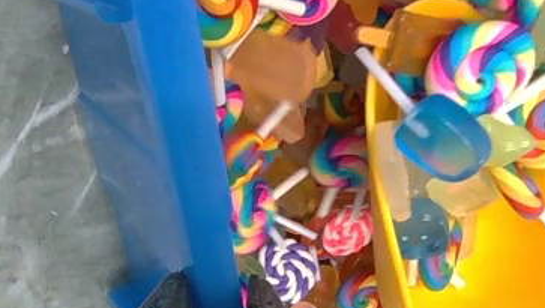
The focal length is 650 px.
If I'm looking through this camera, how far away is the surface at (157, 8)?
~11.0 cm
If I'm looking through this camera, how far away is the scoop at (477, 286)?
~21.6 cm
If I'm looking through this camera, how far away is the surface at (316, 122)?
~22.0 cm
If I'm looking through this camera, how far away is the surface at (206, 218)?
~12.6 cm
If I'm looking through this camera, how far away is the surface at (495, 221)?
~21.2 cm
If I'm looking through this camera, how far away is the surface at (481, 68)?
~16.0 cm
